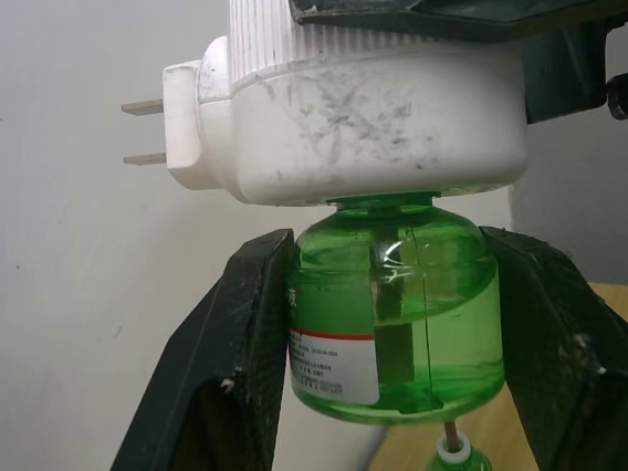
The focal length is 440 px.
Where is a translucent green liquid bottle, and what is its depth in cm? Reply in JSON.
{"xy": [396, 311], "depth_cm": 7.2}
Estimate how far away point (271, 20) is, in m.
0.068
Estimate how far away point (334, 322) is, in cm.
7.4
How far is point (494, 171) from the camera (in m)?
0.070
